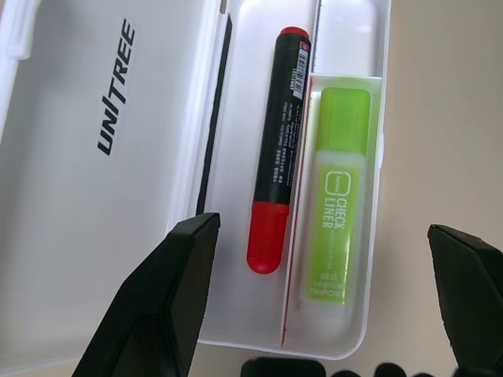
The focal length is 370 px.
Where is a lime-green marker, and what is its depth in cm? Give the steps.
Pixel: (342, 129)
Edge pixels: (327, 302), (347, 89)
Apparent size = √((347 − 327)² + (302 − 89)²) = 214 px
Real size ≈ 10.3 cm
Depth = focal length × real size / apparent size = 370 × 10.3 / 214 = 17.8 cm
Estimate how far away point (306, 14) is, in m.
0.20
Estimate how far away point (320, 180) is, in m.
0.17
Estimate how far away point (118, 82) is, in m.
0.14
